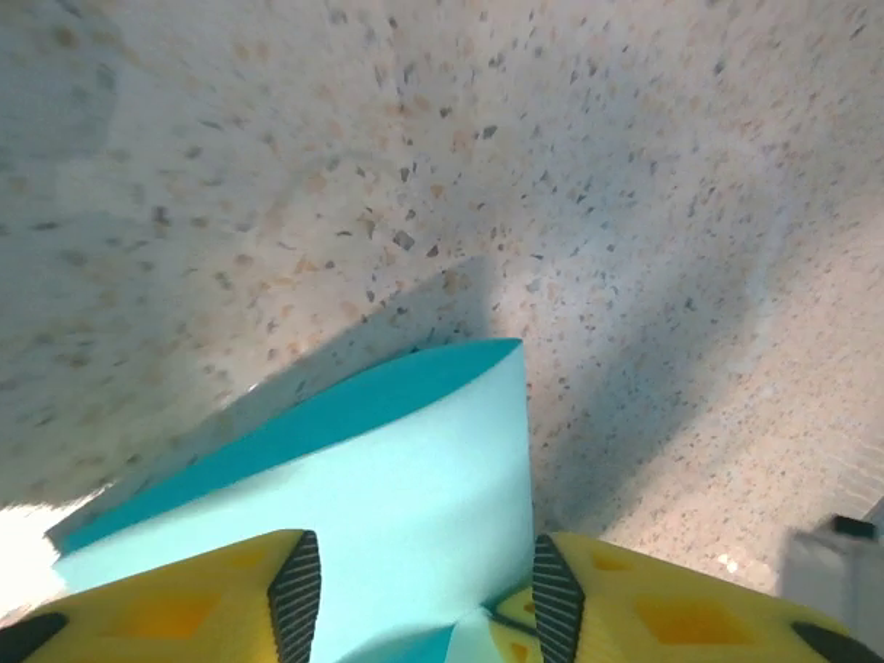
[INFO] jaw tip to the pale sheet located at <390, 465> distance: 2.7 cm
